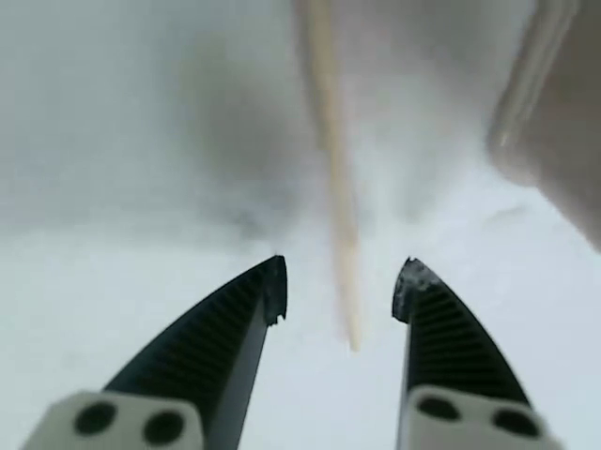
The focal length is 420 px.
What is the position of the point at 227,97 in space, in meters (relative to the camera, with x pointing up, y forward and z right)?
(0.036, 0.121, -0.023)

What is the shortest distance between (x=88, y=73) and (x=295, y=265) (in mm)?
90

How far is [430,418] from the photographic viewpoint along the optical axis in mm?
74

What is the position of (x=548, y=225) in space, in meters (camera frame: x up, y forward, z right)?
(0.000, 0.166, 0.093)

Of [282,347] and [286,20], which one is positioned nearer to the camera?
[286,20]

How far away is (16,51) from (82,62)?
0.62 inches

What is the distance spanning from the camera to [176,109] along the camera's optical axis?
121mm

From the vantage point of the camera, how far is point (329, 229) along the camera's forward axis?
0.152 meters

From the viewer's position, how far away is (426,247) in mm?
163

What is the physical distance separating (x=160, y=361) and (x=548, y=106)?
5.26 inches

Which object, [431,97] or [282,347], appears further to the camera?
[282,347]

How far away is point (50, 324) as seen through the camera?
0.519ft

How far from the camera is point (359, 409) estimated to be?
0.700ft

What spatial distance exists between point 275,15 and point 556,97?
90 mm

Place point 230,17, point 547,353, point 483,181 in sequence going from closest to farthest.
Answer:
1. point 230,17
2. point 483,181
3. point 547,353

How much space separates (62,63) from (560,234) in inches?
7.09

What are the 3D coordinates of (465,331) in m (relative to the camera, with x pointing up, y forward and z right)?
(-0.025, 0.100, 0.036)

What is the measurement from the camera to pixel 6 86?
11.2 cm

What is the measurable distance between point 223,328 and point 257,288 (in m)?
0.019

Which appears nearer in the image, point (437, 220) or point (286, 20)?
point (286, 20)

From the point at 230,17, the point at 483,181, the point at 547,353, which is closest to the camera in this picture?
the point at 230,17

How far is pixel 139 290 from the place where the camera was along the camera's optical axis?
155mm

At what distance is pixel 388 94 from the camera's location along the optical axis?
0.128 m
